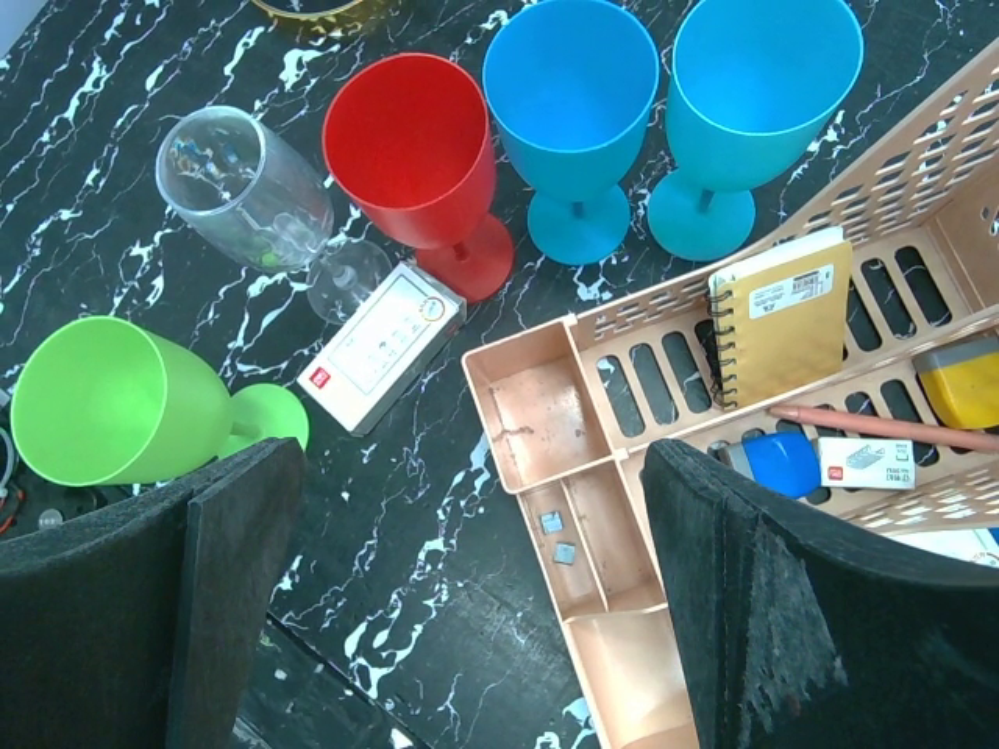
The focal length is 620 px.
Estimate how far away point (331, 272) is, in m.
0.47
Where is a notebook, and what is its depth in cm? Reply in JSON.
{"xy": [778, 300], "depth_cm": 35.1}
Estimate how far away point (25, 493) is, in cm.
46.8
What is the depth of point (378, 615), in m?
0.42
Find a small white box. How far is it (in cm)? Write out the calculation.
Pixel: (859, 464)
Edge pixels: (820, 461), (916, 465)
Apparent size = √((916 − 820)² + (465 − 461)²) = 96 px
True size ≈ 5.5 cm
Distance from the camera = focal length × true size ÷ apparent size = 620 × 5.5 ÷ 96 = 35.5 cm
